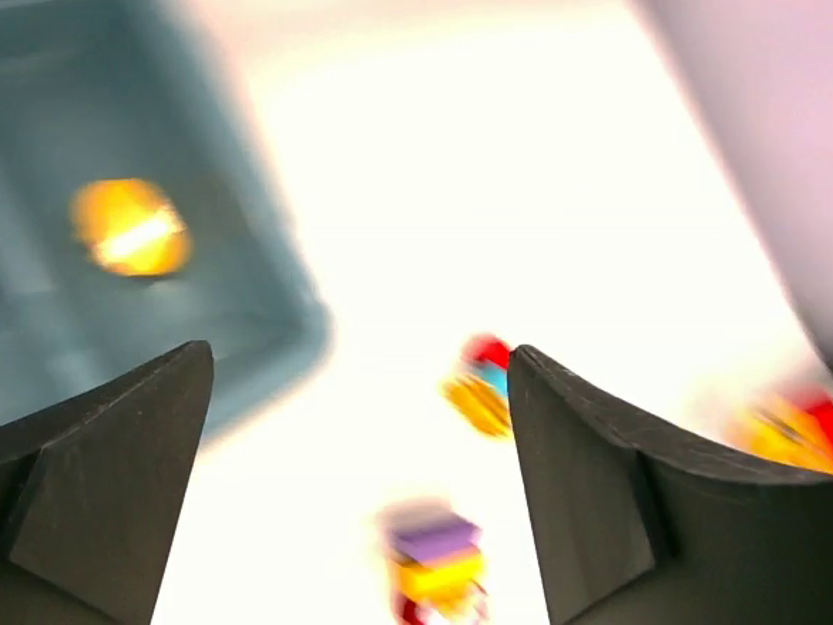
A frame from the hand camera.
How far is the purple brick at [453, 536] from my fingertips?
309 millimetres
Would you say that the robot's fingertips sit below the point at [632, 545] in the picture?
no
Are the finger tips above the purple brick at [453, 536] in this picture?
yes
